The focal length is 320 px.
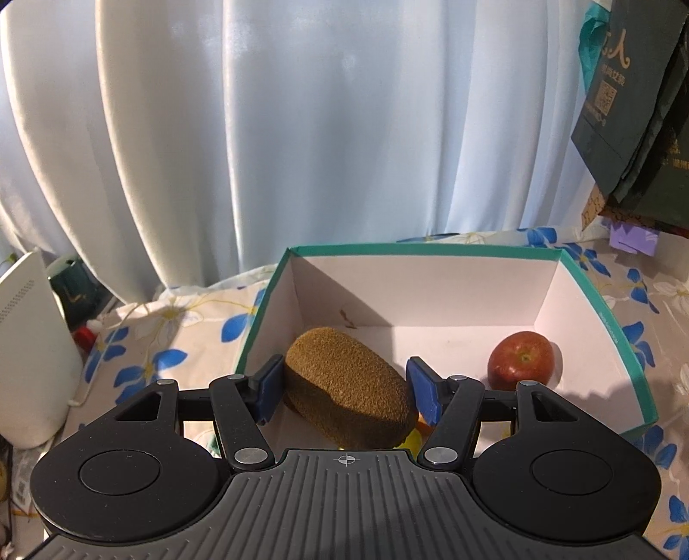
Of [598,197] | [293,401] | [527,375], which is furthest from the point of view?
[598,197]

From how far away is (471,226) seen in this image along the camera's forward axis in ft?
1.706

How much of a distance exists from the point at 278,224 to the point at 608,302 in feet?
1.614

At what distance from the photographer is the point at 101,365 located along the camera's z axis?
1.052 feet

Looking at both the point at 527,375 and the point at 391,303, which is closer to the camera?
the point at 527,375

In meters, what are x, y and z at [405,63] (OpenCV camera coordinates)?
(0.078, -0.287, 0.342)

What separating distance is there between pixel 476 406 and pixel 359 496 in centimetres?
4.6

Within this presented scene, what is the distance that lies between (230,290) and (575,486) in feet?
1.436

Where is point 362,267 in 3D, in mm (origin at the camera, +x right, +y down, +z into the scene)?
(17, -16, 308)

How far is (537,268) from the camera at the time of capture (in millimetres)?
286

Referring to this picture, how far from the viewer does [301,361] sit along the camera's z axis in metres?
0.133

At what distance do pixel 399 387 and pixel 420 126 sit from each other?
0.390m

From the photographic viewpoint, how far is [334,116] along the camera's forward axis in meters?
0.371

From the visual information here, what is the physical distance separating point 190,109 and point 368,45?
23.3 centimetres

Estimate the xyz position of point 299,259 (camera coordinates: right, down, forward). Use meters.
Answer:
(-0.043, -0.024, 0.306)

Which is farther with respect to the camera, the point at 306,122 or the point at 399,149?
the point at 399,149

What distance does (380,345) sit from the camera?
333 mm

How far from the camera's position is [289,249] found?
0.299m

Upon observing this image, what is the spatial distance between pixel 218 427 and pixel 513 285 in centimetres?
31.2

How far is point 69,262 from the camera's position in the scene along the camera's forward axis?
1.196ft

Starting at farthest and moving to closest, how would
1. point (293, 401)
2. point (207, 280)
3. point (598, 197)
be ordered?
point (207, 280), point (598, 197), point (293, 401)

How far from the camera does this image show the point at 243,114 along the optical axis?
324 millimetres

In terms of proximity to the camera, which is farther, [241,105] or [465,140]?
[465,140]
